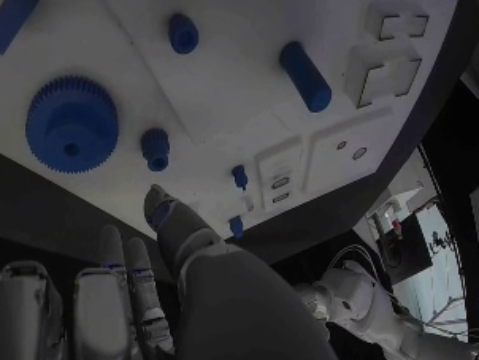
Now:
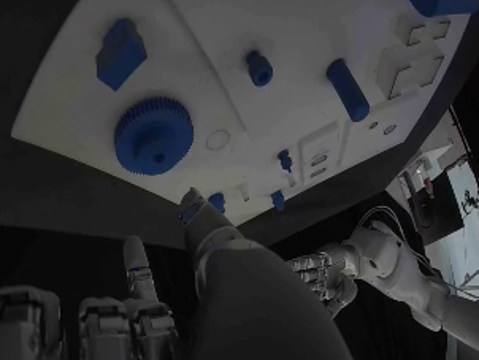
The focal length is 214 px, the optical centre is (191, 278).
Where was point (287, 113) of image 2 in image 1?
[234, 110]
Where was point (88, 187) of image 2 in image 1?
[10, 185]
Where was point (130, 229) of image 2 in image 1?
[67, 242]
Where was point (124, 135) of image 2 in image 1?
[35, 120]
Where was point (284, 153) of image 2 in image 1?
[239, 168]
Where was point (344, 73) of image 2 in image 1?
[301, 56]
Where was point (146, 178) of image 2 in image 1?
[74, 181]
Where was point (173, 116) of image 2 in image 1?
[92, 100]
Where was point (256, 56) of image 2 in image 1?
[178, 18]
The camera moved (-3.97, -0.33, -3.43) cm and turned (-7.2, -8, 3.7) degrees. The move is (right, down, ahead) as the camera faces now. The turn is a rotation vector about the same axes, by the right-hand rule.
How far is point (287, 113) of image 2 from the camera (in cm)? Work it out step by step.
In image 1: (234, 110)
Lens distortion: too large to triangulate
Estimated depth: about 15.1 cm
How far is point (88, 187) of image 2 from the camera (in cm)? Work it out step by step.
In image 1: (10, 185)
Lens distortion: too large to triangulate
Estimated depth: about 18.4 cm
